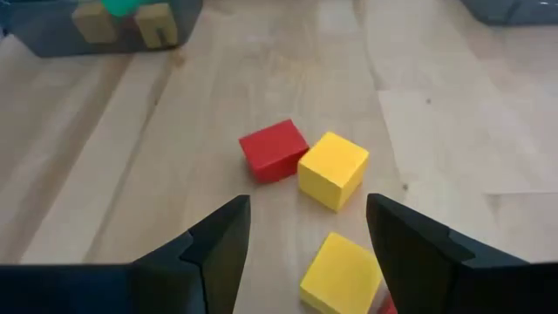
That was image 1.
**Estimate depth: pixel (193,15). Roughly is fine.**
13 inches

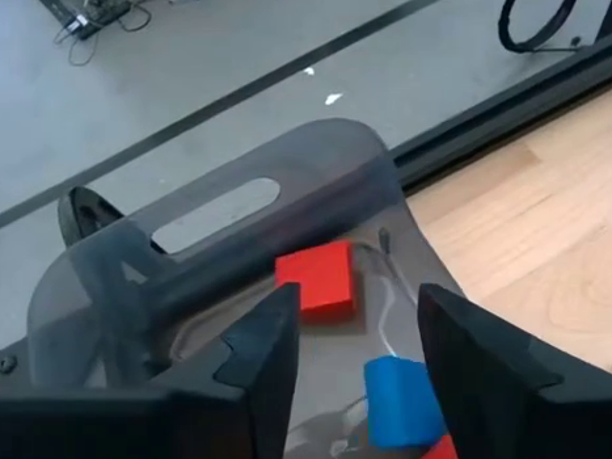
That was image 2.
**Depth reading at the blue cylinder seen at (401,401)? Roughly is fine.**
6 inches

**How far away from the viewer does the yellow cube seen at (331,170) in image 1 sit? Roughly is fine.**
6 inches

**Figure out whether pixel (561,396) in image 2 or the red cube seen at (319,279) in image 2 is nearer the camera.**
pixel (561,396) in image 2

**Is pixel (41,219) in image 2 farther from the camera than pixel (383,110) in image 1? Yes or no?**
yes

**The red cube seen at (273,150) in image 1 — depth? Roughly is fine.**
7 inches

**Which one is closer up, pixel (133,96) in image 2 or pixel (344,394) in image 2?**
pixel (344,394) in image 2

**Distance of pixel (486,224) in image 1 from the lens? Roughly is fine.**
6 inches

